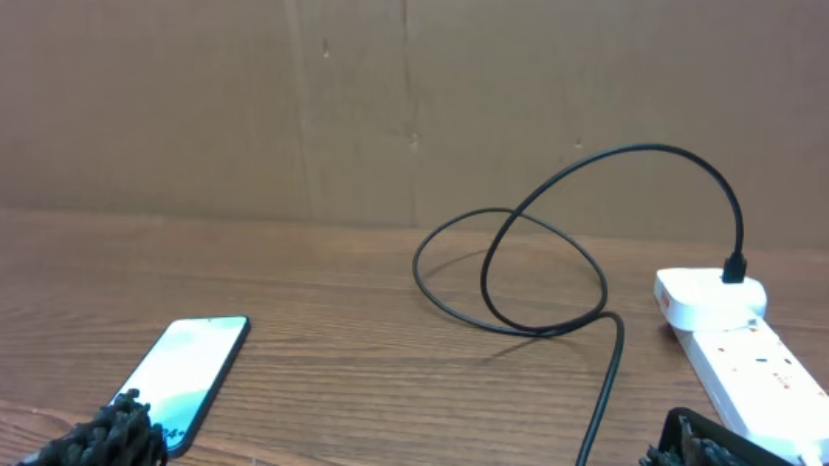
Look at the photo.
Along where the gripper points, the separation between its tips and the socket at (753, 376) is 19 centimeters.
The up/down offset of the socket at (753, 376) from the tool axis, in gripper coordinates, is 14 centimeters down.
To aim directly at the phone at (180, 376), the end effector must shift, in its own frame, down.
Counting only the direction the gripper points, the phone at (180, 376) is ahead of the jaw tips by 24 centimeters.
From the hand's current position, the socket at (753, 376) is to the right.
